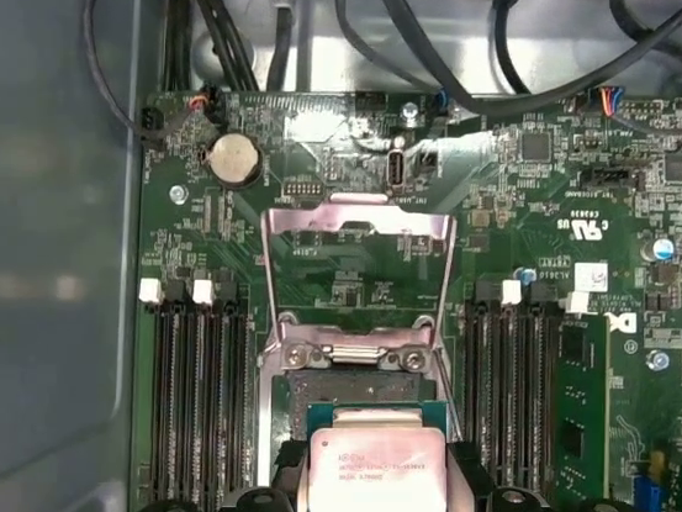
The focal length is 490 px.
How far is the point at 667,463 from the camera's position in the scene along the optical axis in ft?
0.565

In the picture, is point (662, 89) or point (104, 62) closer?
point (104, 62)

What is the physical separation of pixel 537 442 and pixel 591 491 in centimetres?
2.8

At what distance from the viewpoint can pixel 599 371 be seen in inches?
6.30

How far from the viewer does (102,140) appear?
7.09 inches

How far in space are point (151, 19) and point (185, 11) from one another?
0.018 m

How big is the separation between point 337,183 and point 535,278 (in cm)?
8.7

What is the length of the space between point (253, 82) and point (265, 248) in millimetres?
79

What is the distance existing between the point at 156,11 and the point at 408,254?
0.154 metres

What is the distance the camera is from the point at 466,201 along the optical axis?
0.650 ft

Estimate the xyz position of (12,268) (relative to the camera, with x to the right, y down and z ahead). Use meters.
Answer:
(-0.090, 0.003, 0.134)

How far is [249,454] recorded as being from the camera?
0.632ft

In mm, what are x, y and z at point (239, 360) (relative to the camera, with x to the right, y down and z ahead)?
(-40, 42, 195)

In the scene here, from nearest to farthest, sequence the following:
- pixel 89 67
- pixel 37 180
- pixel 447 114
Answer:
1. pixel 37 180
2. pixel 89 67
3. pixel 447 114

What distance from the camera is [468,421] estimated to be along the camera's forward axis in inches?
7.44

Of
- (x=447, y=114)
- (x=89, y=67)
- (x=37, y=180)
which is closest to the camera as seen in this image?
(x=37, y=180)

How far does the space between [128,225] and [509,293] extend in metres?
0.151

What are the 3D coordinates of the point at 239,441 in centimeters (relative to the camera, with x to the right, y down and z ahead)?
(-4.0, 7.4, 19.3)

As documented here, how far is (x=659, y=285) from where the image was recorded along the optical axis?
191 mm

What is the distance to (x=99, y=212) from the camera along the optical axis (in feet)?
0.587

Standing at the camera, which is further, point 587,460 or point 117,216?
point 117,216

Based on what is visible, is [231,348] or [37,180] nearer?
[37,180]

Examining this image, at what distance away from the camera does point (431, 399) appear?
0.620 feet
